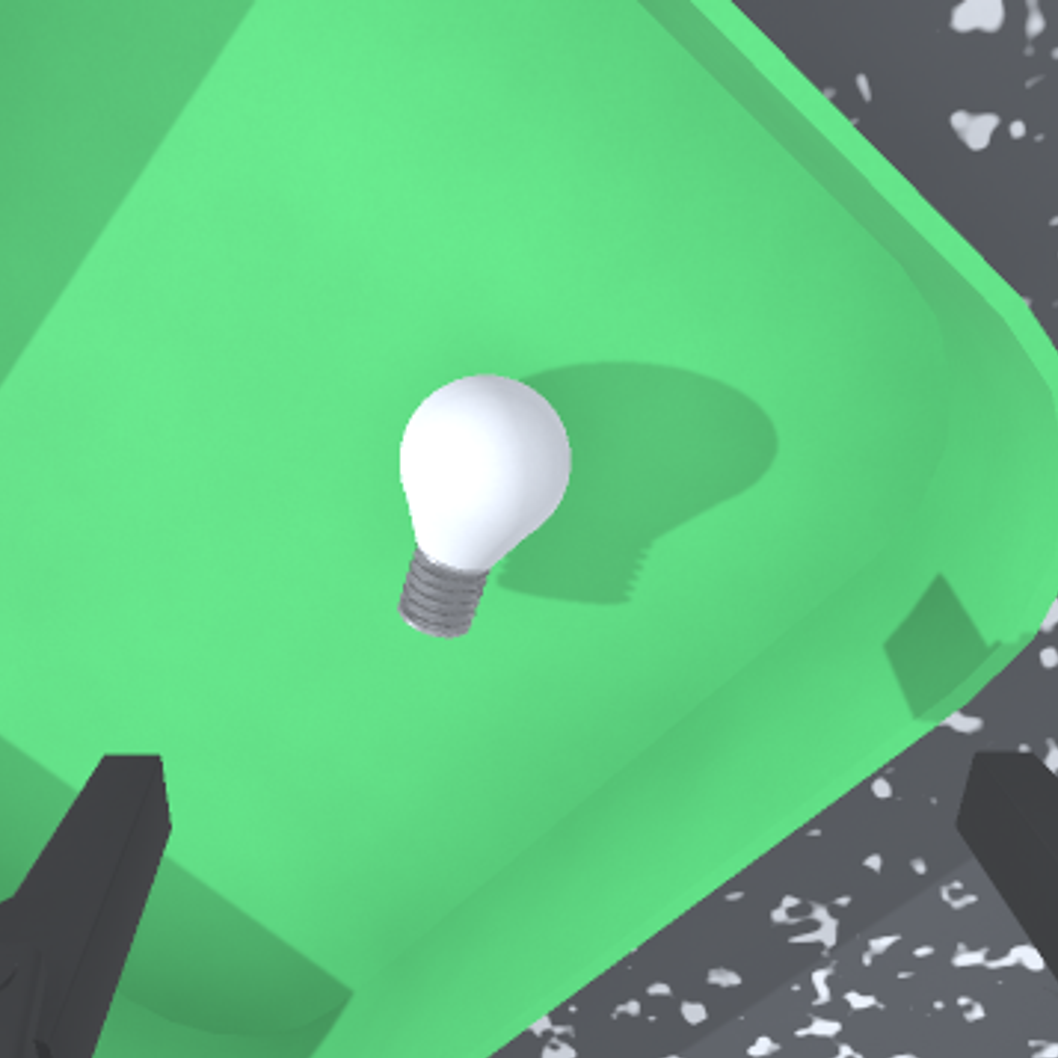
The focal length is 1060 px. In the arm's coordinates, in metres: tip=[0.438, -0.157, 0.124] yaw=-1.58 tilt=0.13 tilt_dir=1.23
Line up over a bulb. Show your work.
Bulb: pixel (475, 490)
Where the gripper would land: (571, 530)
Offset right in the picture ≈ -0.013 m
Offset up in the picture ≈ 0.015 m
Picture right, in the arm's axes = (cos(yaw), sin(yaw)) = (cos(-1.58), sin(-1.58)) = (-0.009, -1.000)
Picture up, in the arm's axes = (-sin(yaw), cos(yaw)) = (1.000, -0.009)
Move = offset right · picture right + offset up · picture up = -0.013 · (-0.009, -1.000) + 0.015 · (1.000, -0.009) = (0.015, 0.013) m
Target = tip + move = (0.438, -0.157) + (0.015, 0.013) = (0.453, -0.144) m
Distance to move = √(0.015² + 0.013²) = 0.01985 m
Lined up before moving (within 0.02 m)? 0.01985 < 0.02, so yes
